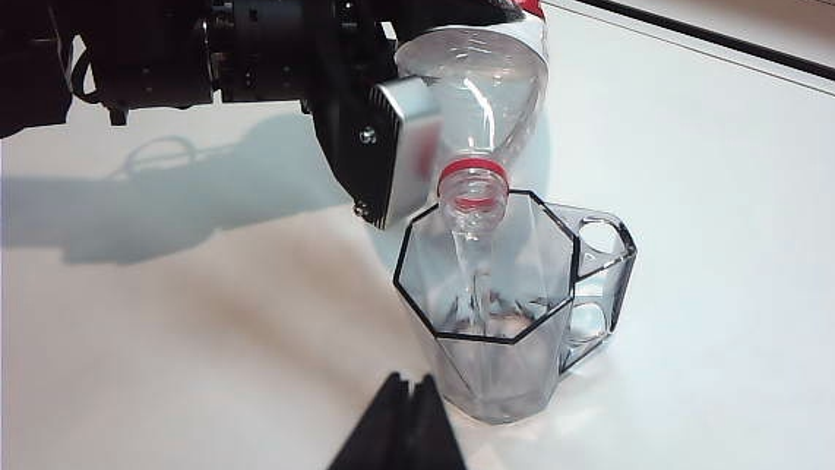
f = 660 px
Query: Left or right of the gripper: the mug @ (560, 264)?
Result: Right, that's it.
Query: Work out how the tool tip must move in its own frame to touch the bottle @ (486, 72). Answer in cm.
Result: Go 0.9 centimeters to the right, 4.0 centimeters down and 19.4 centimeters forward.
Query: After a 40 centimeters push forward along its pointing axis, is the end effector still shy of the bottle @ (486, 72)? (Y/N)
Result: N
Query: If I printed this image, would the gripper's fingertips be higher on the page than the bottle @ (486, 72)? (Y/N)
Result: N.
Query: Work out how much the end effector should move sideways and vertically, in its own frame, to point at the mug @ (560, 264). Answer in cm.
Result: To center the mug @ (560, 264) on the tool axis, the gripper moves 4.5 centimeters to the right and 12.9 centimeters down.
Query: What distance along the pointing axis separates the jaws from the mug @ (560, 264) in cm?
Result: I'd say 17.5 centimeters.
